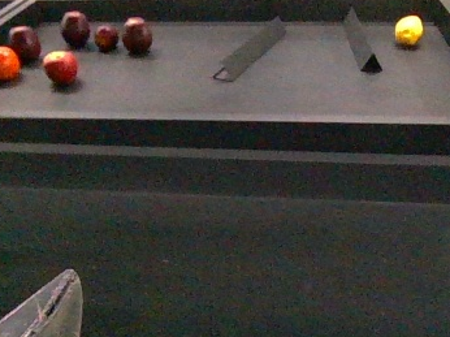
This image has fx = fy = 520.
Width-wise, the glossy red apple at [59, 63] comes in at 7.1 cm.
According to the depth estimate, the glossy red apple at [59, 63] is 111.9 cm from the camera.
